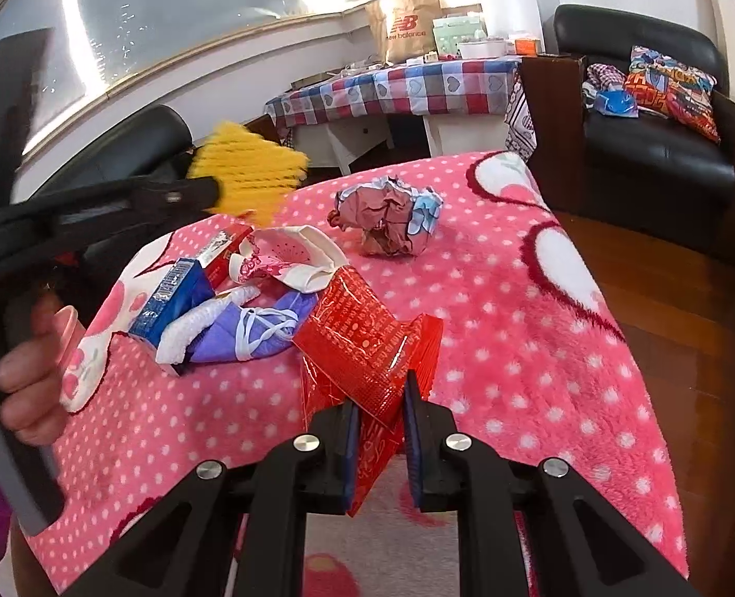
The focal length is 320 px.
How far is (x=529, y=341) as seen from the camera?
149mm

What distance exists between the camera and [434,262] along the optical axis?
0.214 metres

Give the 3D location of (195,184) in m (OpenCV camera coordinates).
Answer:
(-0.092, -0.061, 0.145)

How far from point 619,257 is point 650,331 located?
27.7 centimetres

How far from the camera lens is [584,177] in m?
0.789

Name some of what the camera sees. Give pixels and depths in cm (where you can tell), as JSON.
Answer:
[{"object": "yellow mesh", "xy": [250, 163]}, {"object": "red foil bag", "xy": [363, 352], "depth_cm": 11.5}]

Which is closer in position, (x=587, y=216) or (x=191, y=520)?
(x=191, y=520)

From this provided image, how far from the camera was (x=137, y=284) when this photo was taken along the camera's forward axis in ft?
1.092

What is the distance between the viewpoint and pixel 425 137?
1.749m

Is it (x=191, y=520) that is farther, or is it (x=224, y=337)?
(x=224, y=337)

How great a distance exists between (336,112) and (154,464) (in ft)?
4.799

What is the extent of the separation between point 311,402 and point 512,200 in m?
0.204

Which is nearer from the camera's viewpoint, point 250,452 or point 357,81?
point 250,452

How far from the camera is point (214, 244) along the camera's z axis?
28.1 centimetres

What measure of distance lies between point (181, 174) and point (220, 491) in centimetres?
122.1

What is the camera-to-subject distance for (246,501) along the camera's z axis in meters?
0.061

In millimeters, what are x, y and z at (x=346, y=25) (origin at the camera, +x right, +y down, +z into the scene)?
(-167, -1827, 1558)

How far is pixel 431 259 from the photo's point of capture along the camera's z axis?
0.712 ft
